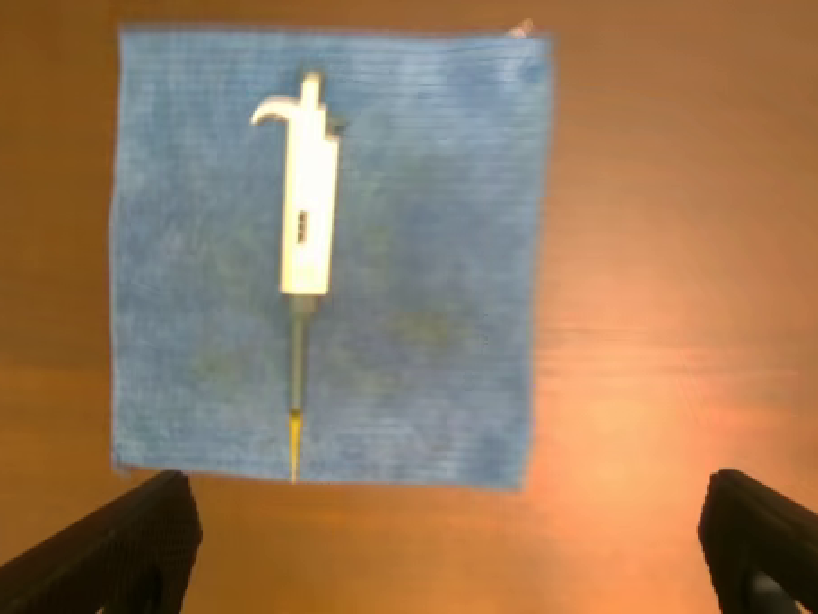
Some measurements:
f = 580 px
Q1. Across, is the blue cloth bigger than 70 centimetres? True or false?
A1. False

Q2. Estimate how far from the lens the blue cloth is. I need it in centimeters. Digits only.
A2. 39.5

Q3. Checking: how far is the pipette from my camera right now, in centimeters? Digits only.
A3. 37.5

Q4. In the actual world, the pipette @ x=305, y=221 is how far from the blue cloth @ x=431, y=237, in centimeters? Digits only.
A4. 8.4

